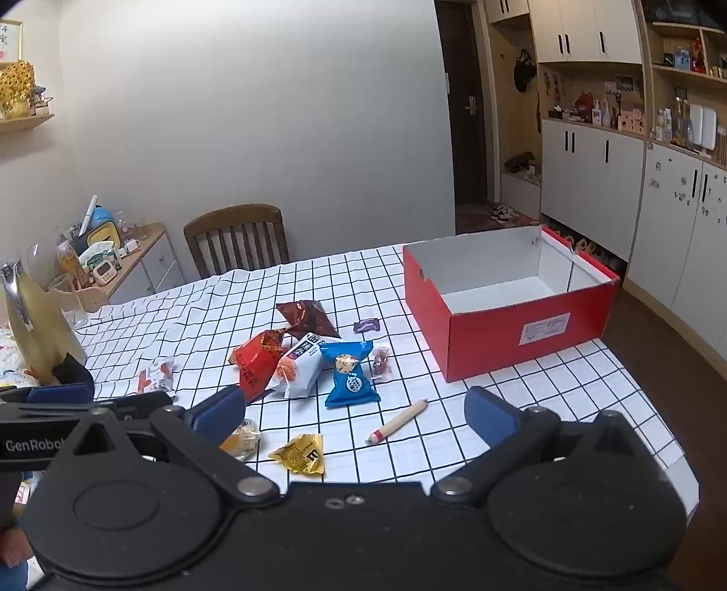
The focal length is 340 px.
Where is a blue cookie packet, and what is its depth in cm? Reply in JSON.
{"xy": [352, 388], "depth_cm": 39.1}
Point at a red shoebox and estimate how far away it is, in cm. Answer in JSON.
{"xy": [485, 277], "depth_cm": 55.9}
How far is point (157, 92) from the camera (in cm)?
91.7
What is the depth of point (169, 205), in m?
1.167
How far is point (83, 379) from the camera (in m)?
0.451
